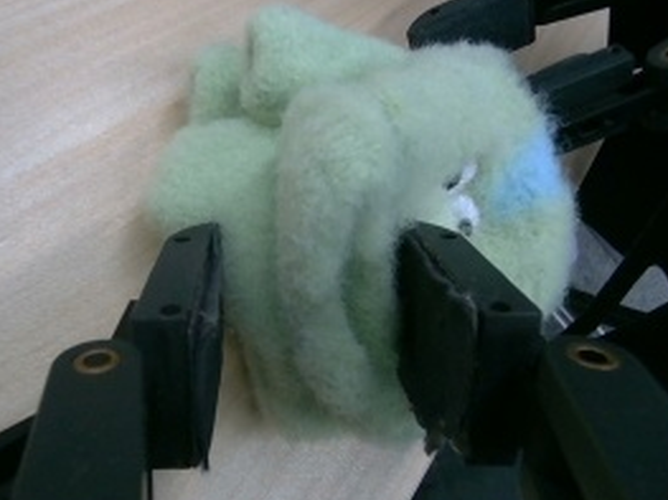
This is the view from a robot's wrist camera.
Query: closest to cam between the spot at pixel x=560, y=445 and the spot at pixel x=321, y=407?
Result: The spot at pixel x=560, y=445
Query: How much distance lies between the spot at pixel x=82, y=204 and the spot at pixel x=560, y=445, point to point?
Result: 0.093 meters
Query: What distance is the spot at pixel x=8, y=143 from the camera at?
Result: 0.103 meters
Query: What depth does the camera see the spot at pixel x=252, y=227 at?
Result: 0.093 meters
